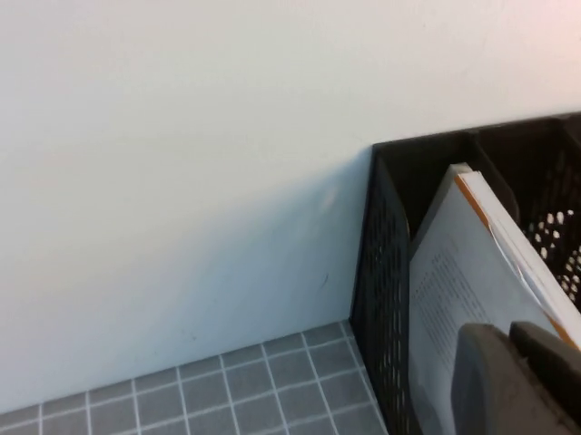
Tell me how much more distant the spot at (27,351) is than the grey book at (462,273). -> Estimated 9.7 centimetres.
which one is more distant the stand at (380,273) or the spot at (103,384) -> The spot at (103,384).
So how far away from us is the spot at (466,194) in this picture? -> 44.5 centimetres.
Is the spot at (534,201) set back farther from the camera than the spot at (488,179)? Reply YES or NO. -> YES
I want to know how far the spot at (467,397) is from the camera. -> 10.2 centimetres, roughly.
What depth does the camera see the spot at (195,355) at? -> Close to 66.0 centimetres.
